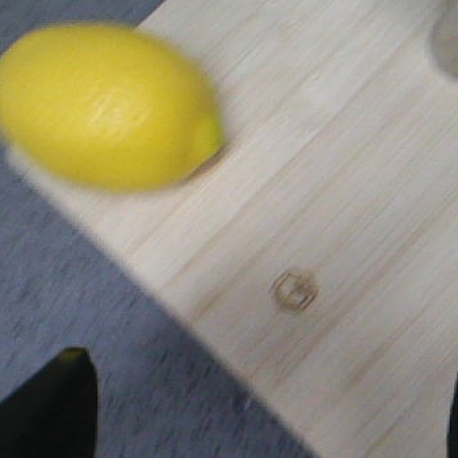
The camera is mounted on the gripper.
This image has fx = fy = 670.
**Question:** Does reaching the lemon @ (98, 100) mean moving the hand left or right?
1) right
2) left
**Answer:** 2) left

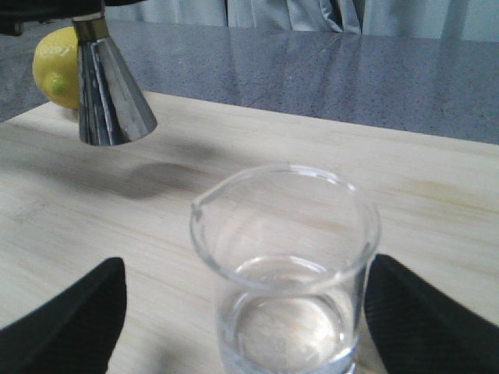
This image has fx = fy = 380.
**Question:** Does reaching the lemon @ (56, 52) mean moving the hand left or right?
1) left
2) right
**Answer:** 1) left

